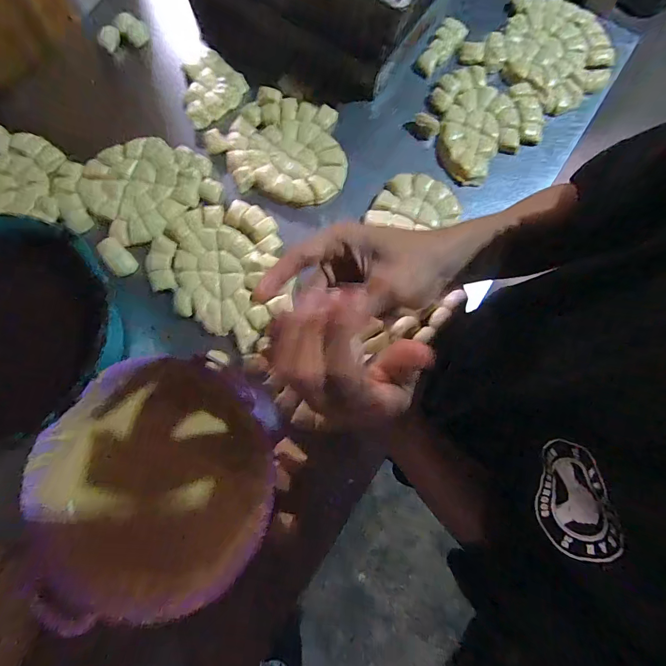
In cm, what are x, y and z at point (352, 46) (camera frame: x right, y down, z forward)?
(2.9, -47.7, 62.1)

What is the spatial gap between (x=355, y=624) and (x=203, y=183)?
1.598 m

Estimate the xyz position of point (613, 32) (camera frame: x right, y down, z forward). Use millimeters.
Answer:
(506, -547, 713)

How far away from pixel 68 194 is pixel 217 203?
248mm

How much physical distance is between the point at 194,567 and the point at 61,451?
218 mm

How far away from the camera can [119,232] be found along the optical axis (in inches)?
22.27

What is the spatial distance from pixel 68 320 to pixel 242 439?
1.042 ft

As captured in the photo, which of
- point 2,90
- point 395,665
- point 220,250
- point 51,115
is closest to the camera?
point 220,250

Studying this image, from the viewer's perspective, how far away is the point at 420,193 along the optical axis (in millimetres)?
615

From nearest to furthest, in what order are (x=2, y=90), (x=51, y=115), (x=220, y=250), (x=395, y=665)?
(x=220, y=250) → (x=2, y=90) → (x=51, y=115) → (x=395, y=665)

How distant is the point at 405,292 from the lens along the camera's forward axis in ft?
0.859

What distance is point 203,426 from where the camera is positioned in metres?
0.461

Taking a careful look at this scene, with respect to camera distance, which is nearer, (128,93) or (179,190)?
(179,190)

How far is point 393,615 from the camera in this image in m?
1.395

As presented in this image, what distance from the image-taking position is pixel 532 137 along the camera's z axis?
2.153 feet

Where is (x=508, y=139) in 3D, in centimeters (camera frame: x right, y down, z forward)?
(29.4, -32.9, 64.8)

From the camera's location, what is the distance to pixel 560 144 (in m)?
0.663

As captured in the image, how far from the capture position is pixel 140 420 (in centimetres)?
47.8

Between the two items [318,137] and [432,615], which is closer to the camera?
[318,137]

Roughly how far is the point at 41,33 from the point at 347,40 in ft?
1.790

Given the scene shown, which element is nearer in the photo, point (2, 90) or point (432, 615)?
point (2, 90)

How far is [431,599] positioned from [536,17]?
1.705 meters

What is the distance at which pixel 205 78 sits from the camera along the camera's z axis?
24.85 inches
